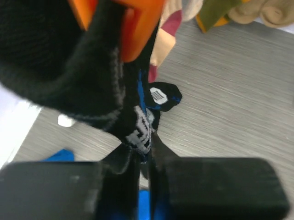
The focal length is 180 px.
Q: If I drew a straight line from the orange clip at (x=138, y=32) to point (x=174, y=63), how long would it be?
A: 60.8 cm B: 38.0 cm
A: B: 38.0 cm
Q: Next: the orange clip at (x=138, y=32) or point (x=47, y=126), which is closer to the camera?
A: the orange clip at (x=138, y=32) B: point (x=47, y=126)
A: A: the orange clip at (x=138, y=32)
Q: I'm wondering how far point (x=194, y=145) is from point (x=200, y=31).
A: 28.3 cm B: 13.1 cm C: 6.0 cm D: 61.4 cm
A: A: 28.3 cm
Q: what depth is point (x=216, y=100) at
A: 23.7 cm B: 8.2 cm C: 14.0 cm D: 40.2 cm
A: D: 40.2 cm
Q: which is nearer, point (x=200, y=31) or point (x=194, y=145)
A: point (x=200, y=31) B: point (x=194, y=145)
A: B: point (x=194, y=145)
Q: Point (x=174, y=63) or point (x=239, y=208): which one is nearer the camera?
A: point (x=174, y=63) B: point (x=239, y=208)
A: B: point (x=239, y=208)
Q: So how far is point (x=47, y=126) from point (x=189, y=79)?
A: 33.3 cm B: 18.6 cm
A: A: 33.3 cm
Q: Guess how far point (x=189, y=79) is from the lens.
A: 41.6 cm B: 62.1 cm
A: A: 41.6 cm
